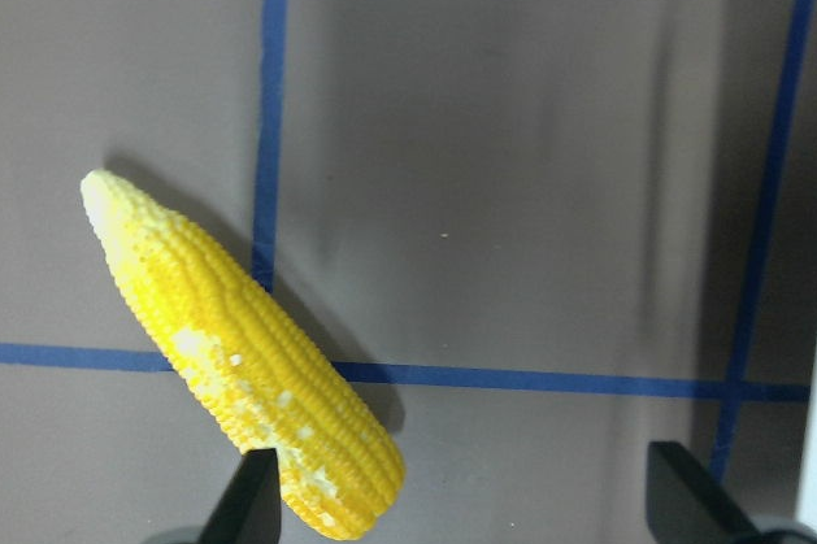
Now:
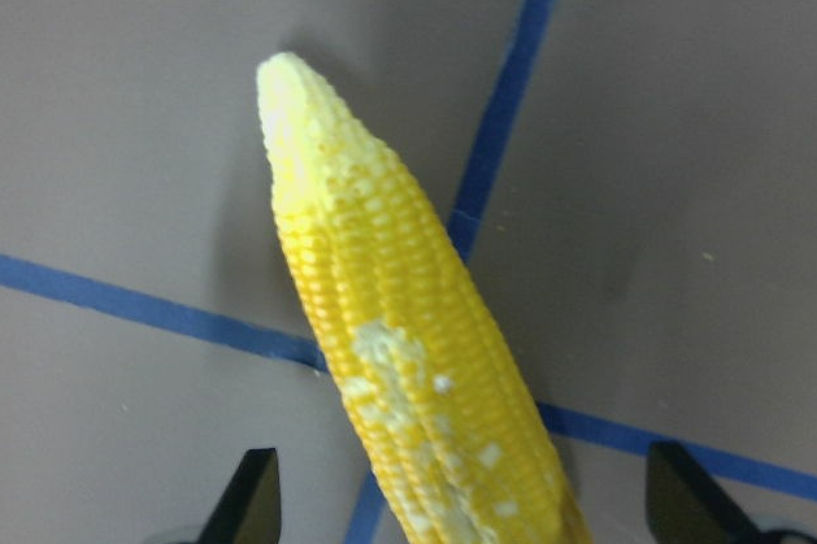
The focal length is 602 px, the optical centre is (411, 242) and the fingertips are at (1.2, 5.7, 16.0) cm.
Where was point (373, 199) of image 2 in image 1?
[165, 252]
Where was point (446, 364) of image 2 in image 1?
[238, 346]
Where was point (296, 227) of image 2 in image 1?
[122, 281]
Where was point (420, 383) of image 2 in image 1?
[222, 362]
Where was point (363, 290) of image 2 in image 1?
[169, 311]
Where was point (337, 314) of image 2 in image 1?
[159, 331]
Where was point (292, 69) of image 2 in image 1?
[101, 179]
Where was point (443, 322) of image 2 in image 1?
[232, 320]
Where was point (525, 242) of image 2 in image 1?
[310, 253]
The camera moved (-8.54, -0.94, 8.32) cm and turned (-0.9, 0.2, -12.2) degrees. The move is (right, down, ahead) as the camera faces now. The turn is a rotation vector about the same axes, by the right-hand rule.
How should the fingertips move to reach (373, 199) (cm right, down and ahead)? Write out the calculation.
Match in image 1: (165, 252)
Lens distortion: small
Corrected for the turn = (165, 252) rotated by (0.9, -0.2, 12.2) degrees = (167, 190)
Disparity in x = 167 - 373 = -206 px
Pixels from centre = 167 - 411 = -244 px
Depth = (focal length * move right - pixels from centre * move ahead) / disparity = (602 * (-8.54) - (-244) * 8.32) / (-206) = (-5141.08 - (-2030.08)) / (-206) = -3111 / (-206) = 15.1 cm
Right of the camera = (x - centre x) * depth / focal length = (373 - 411) * 15.1 / 602 = -1.0 cm
Down from the camera = (y - centre y) * depth / focal length = (199 - 242) * 15.1 / 602 = -1.1 cm
From the fingertips = (right, down, depth) - fingertips = (-1.0, -1.1, 15.1) - (1.2, 5.7, 16.0) = (-2.2, -6.8, -0.9) cm
If I closed now, would that point be between the fingertips? no
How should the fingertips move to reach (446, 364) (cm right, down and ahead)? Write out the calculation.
Match in image 1: (238, 346)
Lens distortion: small
Corrected for the turn = (238, 346) rotated by (0.9, -0.2, 12.2) degrees = (219, 297)
Disparity in x = 219 - 446 = -227 px
Pixels from centre = 219 - 411 = -192 px
Depth = (focal length * move right - pixels from centre * move ahead) / disparity = (602 * (-8.54) - (-192) * 8.32) / (-227) = (-5141.08 - (-1597.44)) / (-227) = -3543.64 / (-227) = 15.6 cm
Right of the camera = (x - centre x) * depth / focal length = (446 - 411) * 15.6 / 602 = 0.9 cm
Down from the camera = (y - centre y) * depth / focal length = (364 - 242) * 15.6 / 602 = 3.2 cm
From the fingertips = (right, down, depth) - fingertips = (0.9, 3.2, 15.6) - (1.2, 5.7, 16.0) = (-0.3, -2.5, -0.4) cm
If I closed now, would that point be between the fingertips? no
